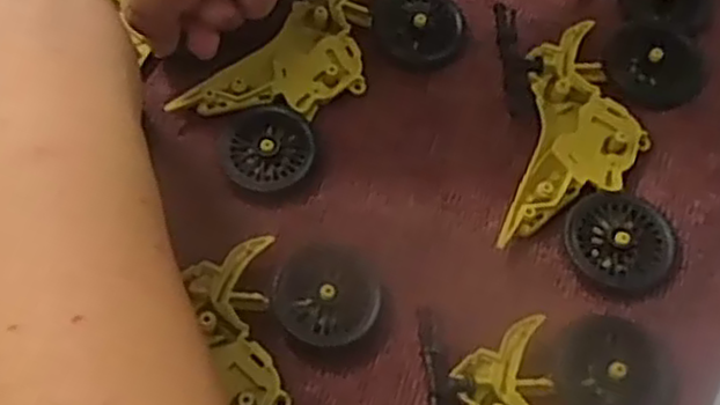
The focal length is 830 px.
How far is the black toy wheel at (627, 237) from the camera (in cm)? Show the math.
Opposite edges: (563, 243), (678, 243)
True span ≈ 4.0 cm
Span in the image = 678 - 563 = 115 px
Depth = focal length * true span / span in the image = 830 * 4.0 / 115 = 28.9 cm
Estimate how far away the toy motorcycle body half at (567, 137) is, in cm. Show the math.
Opposite edges: (504, 218), (650, 143)
True span ≈ 6.2 cm
Span in the image = sqrt((650 - 504)^2 + (218 - 143)^2) = 164 px
Depth = focal length * true span / span in the image = 830 * 6.2 / 164 = 31.4 cm
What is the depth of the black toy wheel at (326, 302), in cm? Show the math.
Opposite edges: (271, 295), (381, 295)
True span ≈ 3.8 cm
Span in the image = 381 - 271 = 110 px
Depth = focal length * true span / span in the image = 830 * 3.8 / 110 = 28.7 cm
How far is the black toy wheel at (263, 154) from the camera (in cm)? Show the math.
Opposite edges: (221, 149), (316, 149)
True span ≈ 3.6 cm
Span in the image = 316 - 221 = 95 px
Depth = focal length * true span / span in the image = 830 * 3.6 / 95 = 31.5 cm
